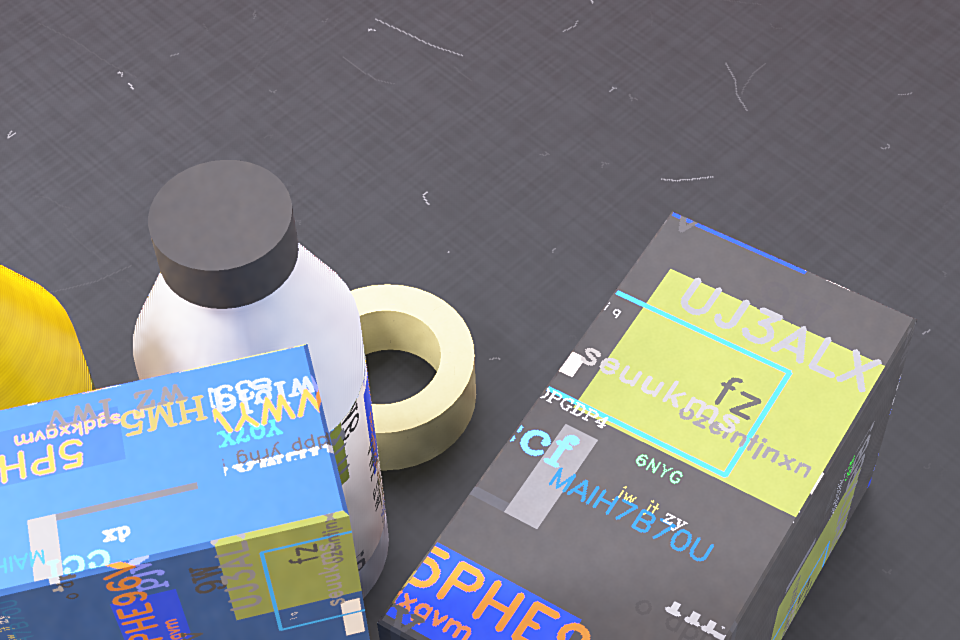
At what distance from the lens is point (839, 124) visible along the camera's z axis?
1.867ft

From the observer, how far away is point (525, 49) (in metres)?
0.593

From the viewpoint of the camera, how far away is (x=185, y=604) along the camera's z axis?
0.304 meters

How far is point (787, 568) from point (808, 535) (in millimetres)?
12

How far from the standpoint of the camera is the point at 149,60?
0.594 m

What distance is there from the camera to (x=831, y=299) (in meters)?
0.432

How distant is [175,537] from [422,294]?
0.735 ft

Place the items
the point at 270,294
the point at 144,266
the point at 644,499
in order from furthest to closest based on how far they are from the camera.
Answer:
the point at 144,266 > the point at 644,499 > the point at 270,294

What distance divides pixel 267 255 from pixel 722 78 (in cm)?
25.7

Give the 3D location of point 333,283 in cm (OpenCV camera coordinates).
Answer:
(-3.3, -0.8, 40.2)

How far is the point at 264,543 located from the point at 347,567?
0.019m

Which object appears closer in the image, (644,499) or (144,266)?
(644,499)

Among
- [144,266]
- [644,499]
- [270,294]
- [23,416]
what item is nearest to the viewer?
[23,416]

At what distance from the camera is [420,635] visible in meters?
0.382

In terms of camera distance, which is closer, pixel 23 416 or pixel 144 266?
pixel 23 416

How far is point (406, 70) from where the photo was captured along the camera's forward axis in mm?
588

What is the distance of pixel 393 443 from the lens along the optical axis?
486mm

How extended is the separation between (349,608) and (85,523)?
0.170ft

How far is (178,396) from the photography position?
308mm

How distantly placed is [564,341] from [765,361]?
0.356ft

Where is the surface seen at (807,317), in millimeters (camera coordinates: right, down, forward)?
(78, -1, 429)

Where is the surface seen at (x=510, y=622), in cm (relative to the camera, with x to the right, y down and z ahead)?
(0.7, 6.5, 38.3)
